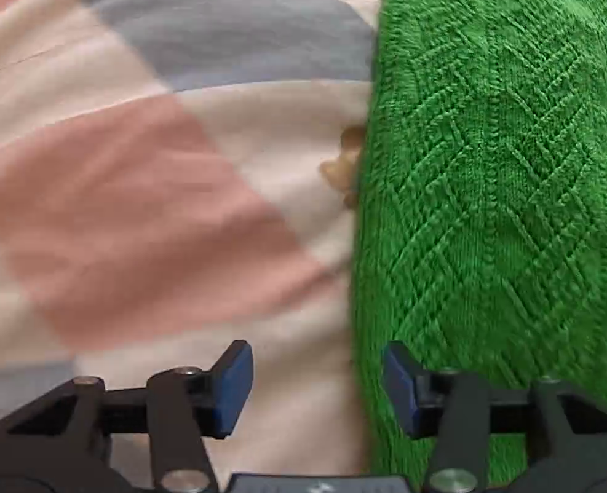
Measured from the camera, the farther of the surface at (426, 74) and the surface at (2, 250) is the surface at (426, 74).
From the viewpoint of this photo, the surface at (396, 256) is one hundred ninety-five millimetres away.
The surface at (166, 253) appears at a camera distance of one hundred ninety millimetres.
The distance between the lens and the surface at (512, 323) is one hundred eighty-six millimetres.
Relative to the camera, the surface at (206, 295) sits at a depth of one hundred ninety-three millimetres.
